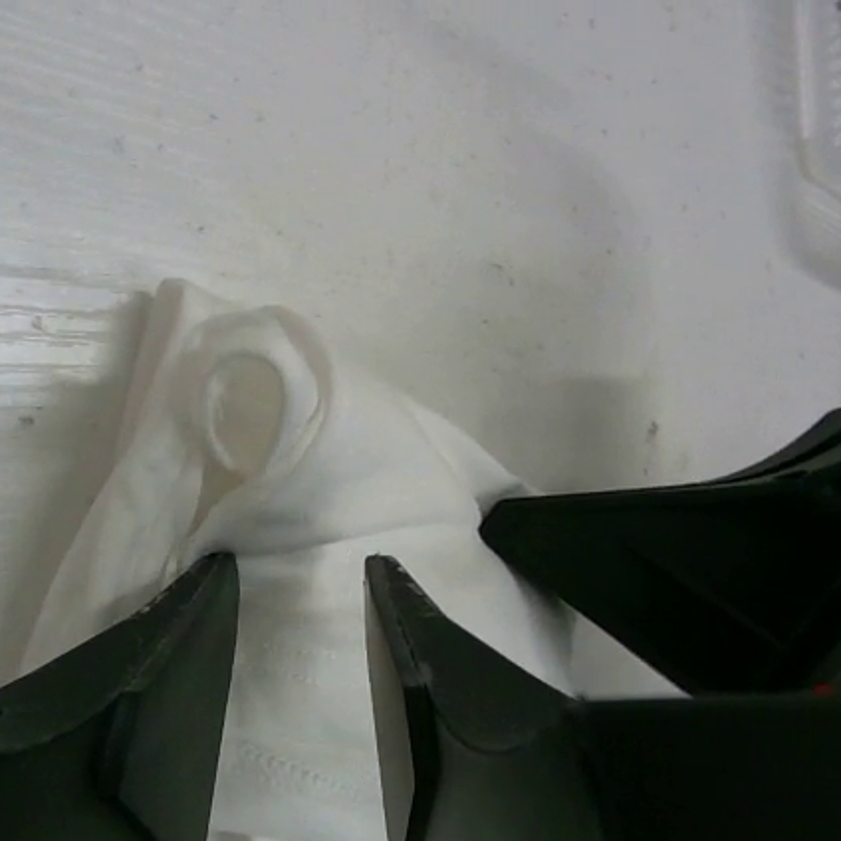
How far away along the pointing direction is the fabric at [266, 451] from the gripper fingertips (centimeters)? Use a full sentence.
Moving straight along its axis, the tool tip reaches the level of the fabric after 0.8 cm.

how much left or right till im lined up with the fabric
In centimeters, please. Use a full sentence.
The left-right offset of the fabric with respect to the end effector is 0.5 cm left.

